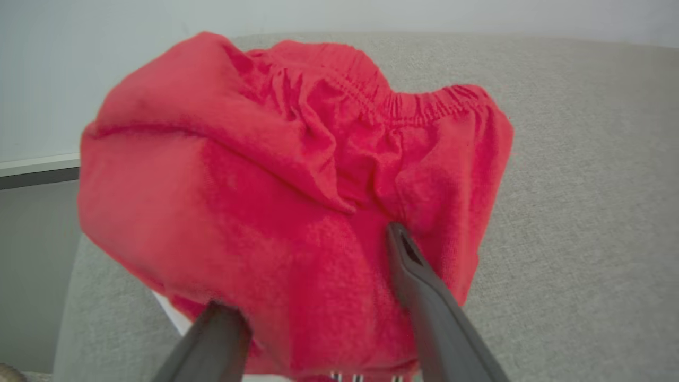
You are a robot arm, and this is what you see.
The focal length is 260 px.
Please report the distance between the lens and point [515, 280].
About 5.0 in.
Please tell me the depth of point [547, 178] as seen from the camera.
About 6.3 in.
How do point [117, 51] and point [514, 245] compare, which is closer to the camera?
Point [514, 245].
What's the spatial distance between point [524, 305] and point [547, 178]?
About 3.4 in.
